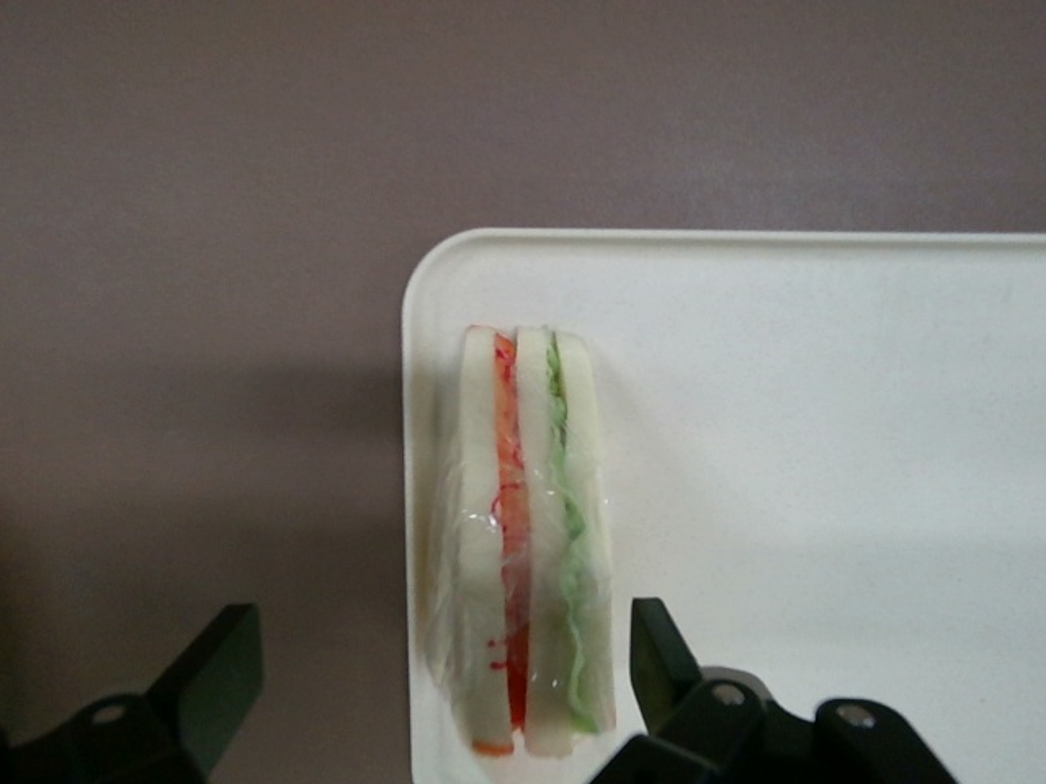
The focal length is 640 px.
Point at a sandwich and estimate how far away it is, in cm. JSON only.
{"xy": [527, 547], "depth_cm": 19.4}
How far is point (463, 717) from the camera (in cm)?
19.1
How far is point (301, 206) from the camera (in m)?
0.26
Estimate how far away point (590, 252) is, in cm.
25.1
